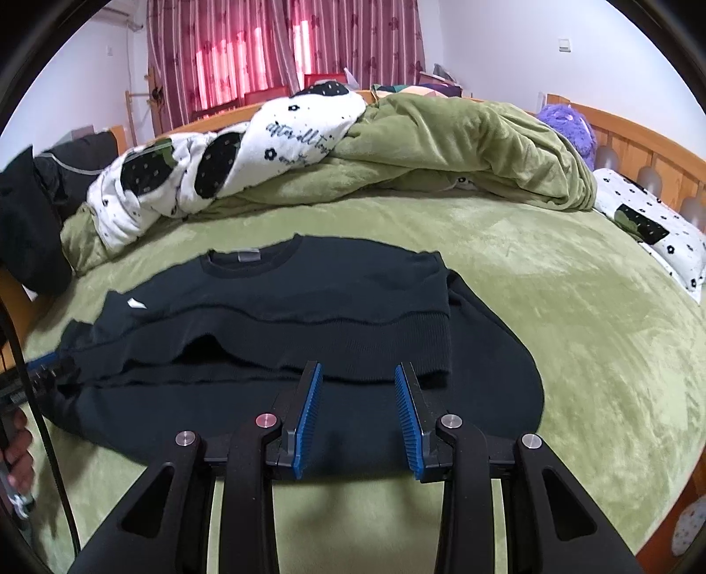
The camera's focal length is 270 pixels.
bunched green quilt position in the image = 463,145
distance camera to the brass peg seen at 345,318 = not in frame
